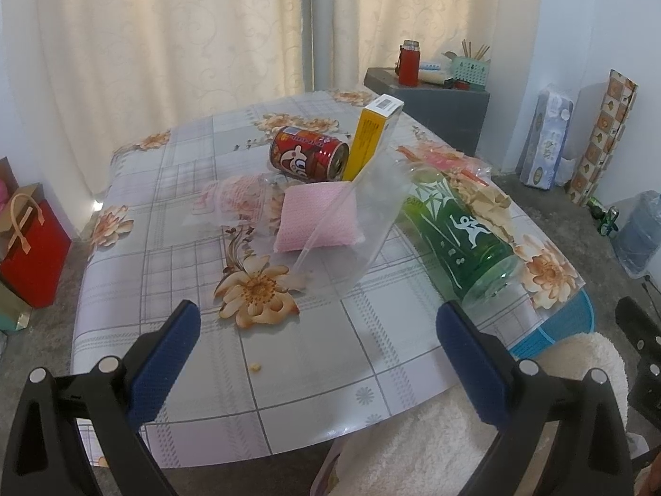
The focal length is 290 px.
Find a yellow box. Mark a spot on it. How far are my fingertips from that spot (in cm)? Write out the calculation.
Where the fingertips would meet: at (314, 300), depth ≈ 13.1 cm
Yellow box: at (379, 116), depth ≈ 29.7 cm
Ahead = object depth - fingertip depth = 29.7 - 13.1 = 16.6 cm
Right of the fingertips ≈ 7.1 cm
Down from the fingertips ≈ -15.2 cm
Straight-line distance = √(ahead² + right² + down²) = √(16.6² + 7.1² + (-15.2)²) = 23.6 cm
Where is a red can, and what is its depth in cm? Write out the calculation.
Position in the image: (305, 154)
Opposite edges: (271, 144), (345, 166)
Apparent size = √((345 - 271)² + (166 - 144)²) = 77 px
Physical size ≈ 10.2 cm
Distance from the camera = focal length · physical size / apparent size = 290 · 10.2 / 77 = 38.4 cm
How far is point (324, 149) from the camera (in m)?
0.347
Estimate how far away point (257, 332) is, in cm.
23.2
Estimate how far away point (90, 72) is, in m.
0.742
